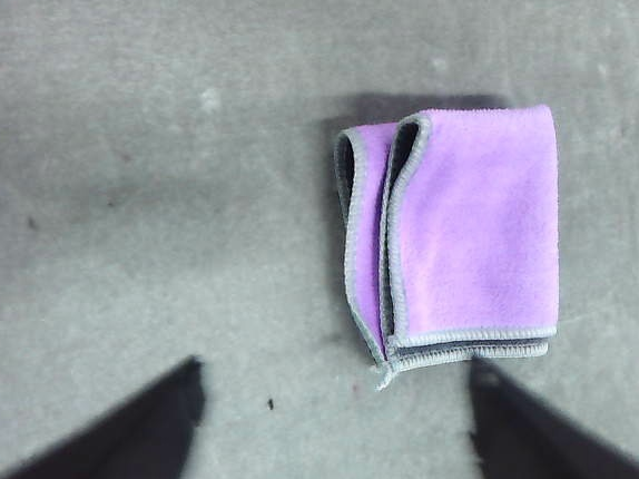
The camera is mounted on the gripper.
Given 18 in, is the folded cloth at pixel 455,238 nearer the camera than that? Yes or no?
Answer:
yes
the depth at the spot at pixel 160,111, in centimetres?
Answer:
21.7 cm
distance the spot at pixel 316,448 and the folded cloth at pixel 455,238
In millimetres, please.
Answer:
125 mm
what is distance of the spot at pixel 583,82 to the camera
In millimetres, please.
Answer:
313 mm
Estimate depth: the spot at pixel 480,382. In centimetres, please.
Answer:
11.4 cm
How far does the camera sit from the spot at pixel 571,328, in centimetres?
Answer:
30.8 cm
